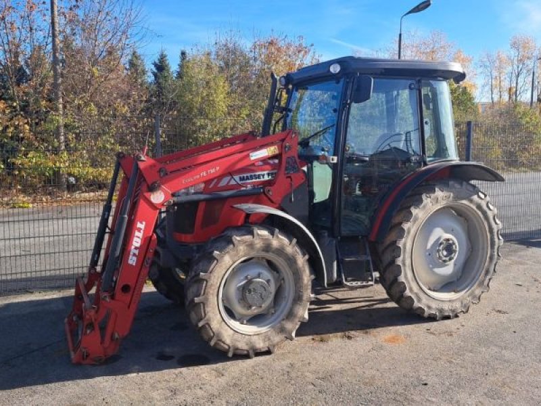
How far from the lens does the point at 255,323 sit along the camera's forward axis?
14.0 ft

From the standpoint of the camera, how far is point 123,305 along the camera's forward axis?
391 centimetres

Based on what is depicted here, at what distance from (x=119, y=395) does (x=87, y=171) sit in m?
3.65

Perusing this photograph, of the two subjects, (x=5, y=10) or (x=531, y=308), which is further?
(x=5, y=10)

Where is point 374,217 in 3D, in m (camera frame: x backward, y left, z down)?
(-4.88, -1.00, 0.14)

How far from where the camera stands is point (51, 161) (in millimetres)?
6359

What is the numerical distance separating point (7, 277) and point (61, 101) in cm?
1007

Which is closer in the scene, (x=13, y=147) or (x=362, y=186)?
(x=362, y=186)

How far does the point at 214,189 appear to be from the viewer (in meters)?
4.41

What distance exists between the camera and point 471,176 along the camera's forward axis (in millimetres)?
5359

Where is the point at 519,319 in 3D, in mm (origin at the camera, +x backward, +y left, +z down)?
(-5039, -2476, 1152)

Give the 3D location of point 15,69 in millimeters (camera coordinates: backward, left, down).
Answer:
(-15867, 7966, -4179)

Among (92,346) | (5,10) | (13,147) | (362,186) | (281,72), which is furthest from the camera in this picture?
(281,72)

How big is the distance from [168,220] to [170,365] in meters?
1.34

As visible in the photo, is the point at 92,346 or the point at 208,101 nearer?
the point at 92,346

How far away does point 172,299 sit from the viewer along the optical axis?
17.7 ft

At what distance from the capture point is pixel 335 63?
15.1 feet

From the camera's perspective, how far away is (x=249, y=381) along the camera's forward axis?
375cm

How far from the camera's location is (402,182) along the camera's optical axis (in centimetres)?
493

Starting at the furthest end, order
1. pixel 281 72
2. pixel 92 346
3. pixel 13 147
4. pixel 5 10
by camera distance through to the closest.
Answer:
pixel 281 72, pixel 5 10, pixel 13 147, pixel 92 346

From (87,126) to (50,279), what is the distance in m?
2.17

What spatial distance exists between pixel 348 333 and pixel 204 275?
5.29ft

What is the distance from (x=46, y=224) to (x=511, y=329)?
619 cm
